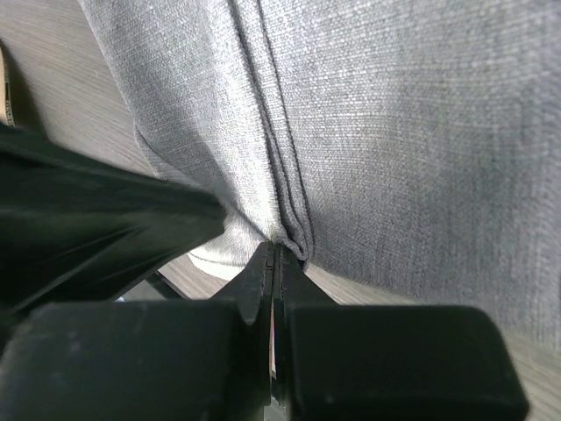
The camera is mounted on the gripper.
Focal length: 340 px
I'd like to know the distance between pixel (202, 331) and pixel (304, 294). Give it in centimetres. 5.7 centimetres
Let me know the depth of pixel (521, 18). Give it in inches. 2.5 inches
